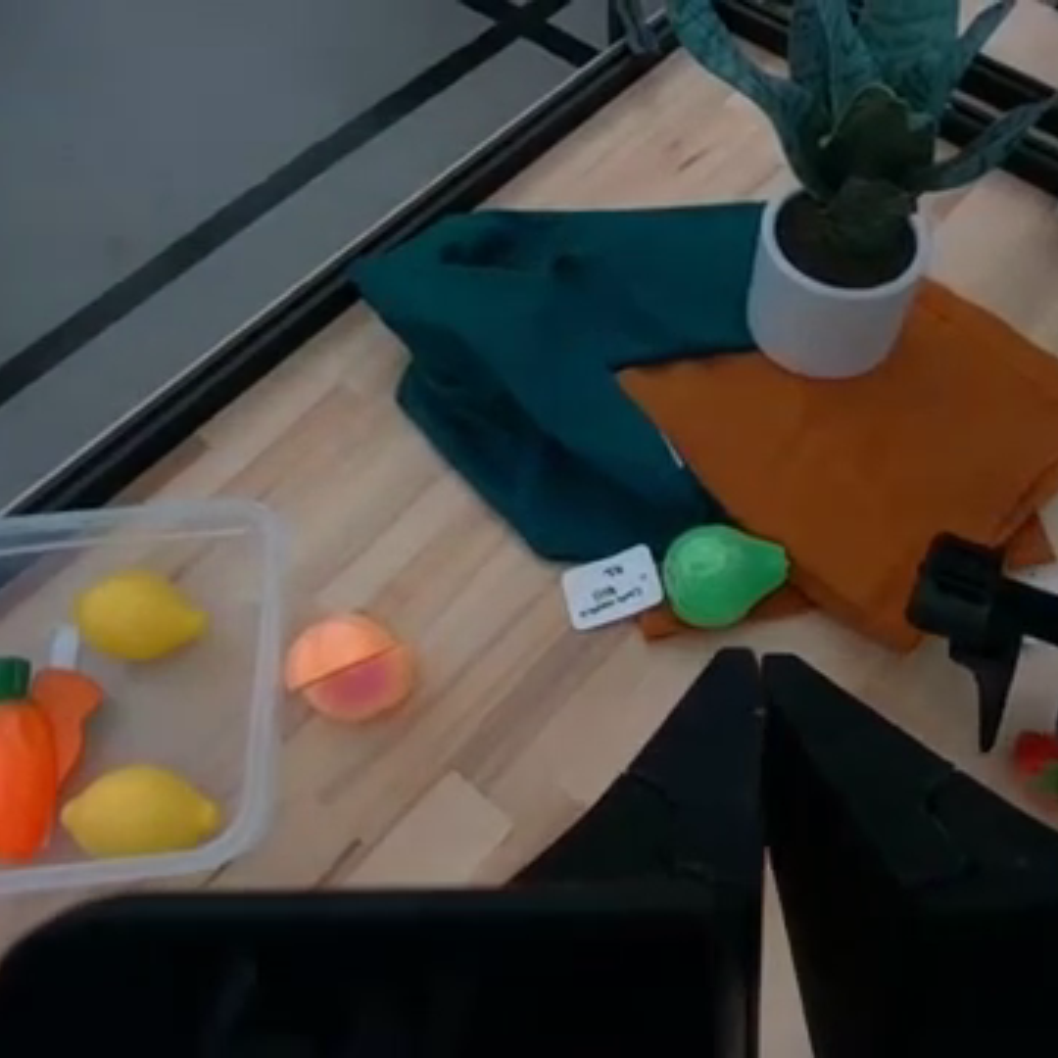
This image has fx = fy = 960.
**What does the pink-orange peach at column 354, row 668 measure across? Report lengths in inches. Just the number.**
2.2

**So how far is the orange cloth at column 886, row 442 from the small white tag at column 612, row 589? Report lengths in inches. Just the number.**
7.1

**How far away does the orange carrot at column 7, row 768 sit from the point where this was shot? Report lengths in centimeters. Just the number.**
41.9

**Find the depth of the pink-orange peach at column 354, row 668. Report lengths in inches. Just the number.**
17.3

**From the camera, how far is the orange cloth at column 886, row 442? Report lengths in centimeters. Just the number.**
54.8

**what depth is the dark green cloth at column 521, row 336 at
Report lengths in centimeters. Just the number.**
52.0

